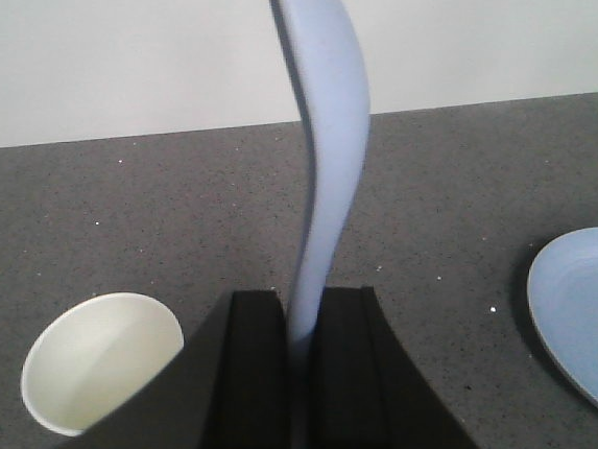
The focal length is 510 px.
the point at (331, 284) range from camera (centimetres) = 47.4
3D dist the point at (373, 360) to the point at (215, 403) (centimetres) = 2.8
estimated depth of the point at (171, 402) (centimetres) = 7.5
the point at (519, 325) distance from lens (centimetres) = 46.4
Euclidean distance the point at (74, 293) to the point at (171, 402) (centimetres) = 45.9
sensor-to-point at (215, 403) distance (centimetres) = 7.6
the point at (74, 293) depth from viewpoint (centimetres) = 49.0
